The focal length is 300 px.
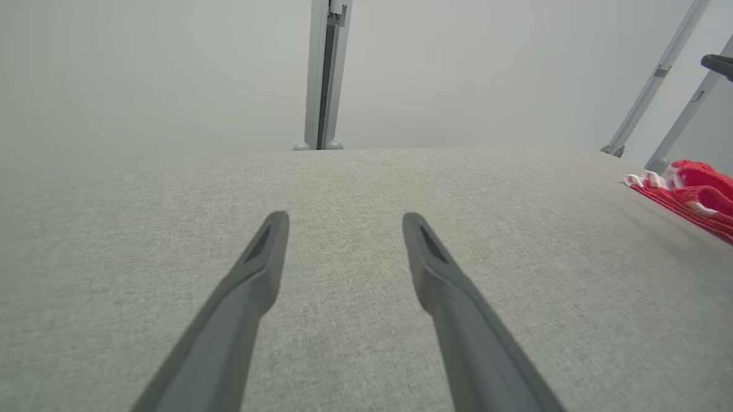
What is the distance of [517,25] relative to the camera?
2.226 ft

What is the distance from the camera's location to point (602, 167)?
1.348 feet

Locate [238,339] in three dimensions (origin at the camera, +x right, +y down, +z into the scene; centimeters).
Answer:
(-2.8, 2.9, 6.5)

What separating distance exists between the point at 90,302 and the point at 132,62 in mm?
469

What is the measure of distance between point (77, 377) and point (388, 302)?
14.9 centimetres

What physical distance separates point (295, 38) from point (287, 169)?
358 mm

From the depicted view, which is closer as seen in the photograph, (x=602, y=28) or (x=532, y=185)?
(x=532, y=185)

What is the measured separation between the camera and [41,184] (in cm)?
22.3

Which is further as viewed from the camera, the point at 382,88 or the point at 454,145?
the point at 454,145

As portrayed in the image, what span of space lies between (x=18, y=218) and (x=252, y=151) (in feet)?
1.43

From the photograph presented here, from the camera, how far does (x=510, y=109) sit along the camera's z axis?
811 mm

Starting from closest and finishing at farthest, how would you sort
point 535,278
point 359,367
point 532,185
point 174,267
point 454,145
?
point 359,367
point 174,267
point 535,278
point 532,185
point 454,145

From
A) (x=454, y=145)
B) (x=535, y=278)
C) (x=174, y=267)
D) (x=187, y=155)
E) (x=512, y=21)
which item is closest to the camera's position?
(x=174, y=267)

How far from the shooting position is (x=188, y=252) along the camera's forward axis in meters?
0.18

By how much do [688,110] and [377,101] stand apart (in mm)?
974

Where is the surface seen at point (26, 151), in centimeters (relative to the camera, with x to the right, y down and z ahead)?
(-57.2, -9.2, 45.9)

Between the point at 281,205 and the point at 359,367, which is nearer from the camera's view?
the point at 359,367

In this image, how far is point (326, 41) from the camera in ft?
1.84

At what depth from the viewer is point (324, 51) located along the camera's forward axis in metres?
0.56

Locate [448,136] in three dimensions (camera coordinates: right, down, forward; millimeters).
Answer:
(212, -181, 793)

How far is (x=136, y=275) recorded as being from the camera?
0.544 feet

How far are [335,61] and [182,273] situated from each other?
0.52 m

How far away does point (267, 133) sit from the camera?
1.978 ft
